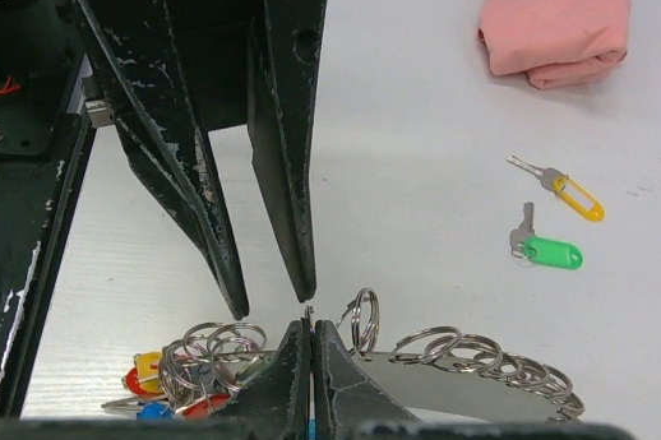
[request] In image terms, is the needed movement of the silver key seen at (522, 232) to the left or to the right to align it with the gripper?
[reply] Left.
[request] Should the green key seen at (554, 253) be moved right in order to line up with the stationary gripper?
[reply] No.
